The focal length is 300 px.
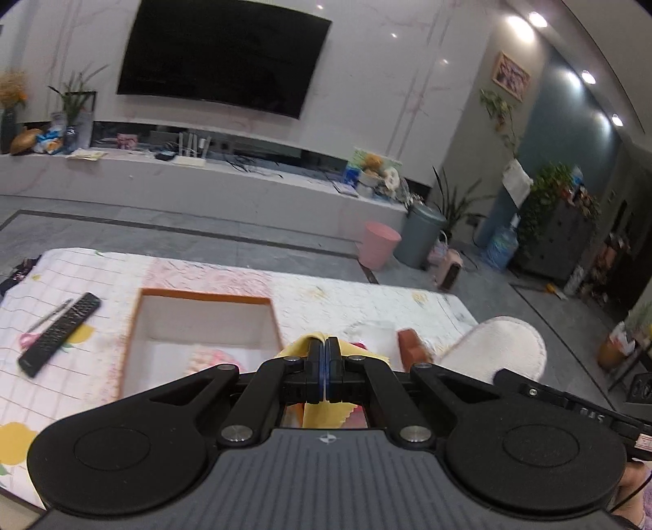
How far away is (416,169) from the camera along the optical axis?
2.068 metres

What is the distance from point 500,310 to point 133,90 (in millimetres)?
2706

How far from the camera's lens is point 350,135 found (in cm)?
183.1

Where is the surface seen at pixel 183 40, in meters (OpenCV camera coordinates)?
(-0.789, -1.276, 1.170)

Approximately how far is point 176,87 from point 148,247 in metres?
0.923

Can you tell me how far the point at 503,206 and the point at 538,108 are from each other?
100.2 centimetres

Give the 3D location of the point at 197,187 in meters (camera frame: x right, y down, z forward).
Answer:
(-0.732, -0.482, 1.561)

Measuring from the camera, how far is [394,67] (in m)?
1.603

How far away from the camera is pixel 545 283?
279.3 centimetres

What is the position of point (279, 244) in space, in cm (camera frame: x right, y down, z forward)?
(-26.4, -16.0, 168.1)

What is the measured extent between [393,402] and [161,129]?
1.996 metres

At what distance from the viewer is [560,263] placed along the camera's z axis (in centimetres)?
260.0

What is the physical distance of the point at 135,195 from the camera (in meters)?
1.476

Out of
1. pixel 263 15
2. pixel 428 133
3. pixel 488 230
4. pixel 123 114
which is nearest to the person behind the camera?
pixel 263 15

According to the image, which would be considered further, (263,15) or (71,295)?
(263,15)

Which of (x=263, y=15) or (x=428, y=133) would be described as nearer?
(x=263, y=15)

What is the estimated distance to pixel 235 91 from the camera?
4.720 ft

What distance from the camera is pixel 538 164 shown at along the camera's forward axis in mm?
2230

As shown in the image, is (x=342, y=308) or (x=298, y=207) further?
(x=298, y=207)

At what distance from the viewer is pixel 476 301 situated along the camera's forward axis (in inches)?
72.54

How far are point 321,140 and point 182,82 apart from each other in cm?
94.4

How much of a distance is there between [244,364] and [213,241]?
3.823 feet

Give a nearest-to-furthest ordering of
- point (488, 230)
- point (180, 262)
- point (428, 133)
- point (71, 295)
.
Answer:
point (71, 295) < point (180, 262) < point (428, 133) < point (488, 230)
